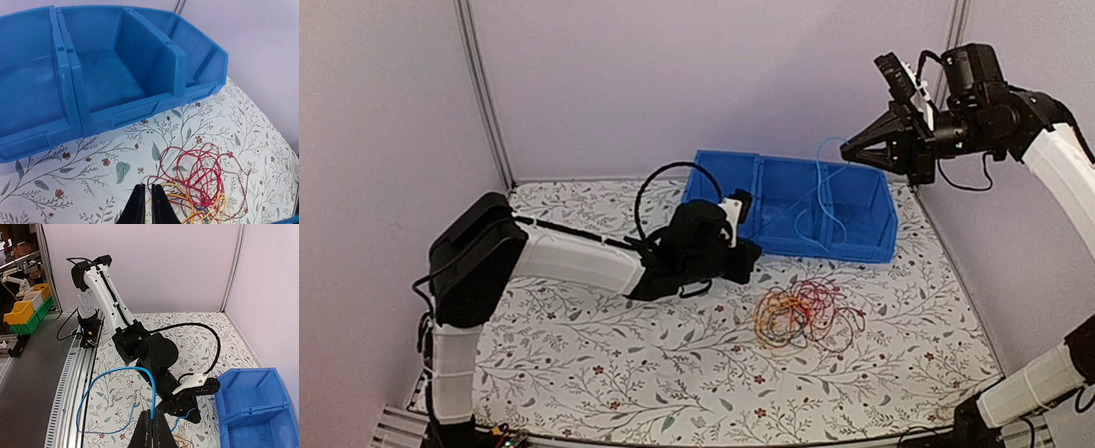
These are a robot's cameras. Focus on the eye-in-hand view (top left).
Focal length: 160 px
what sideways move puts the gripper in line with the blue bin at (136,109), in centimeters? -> 1.7 cm to the left
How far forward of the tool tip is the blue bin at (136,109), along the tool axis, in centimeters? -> approximately 13.0 cm
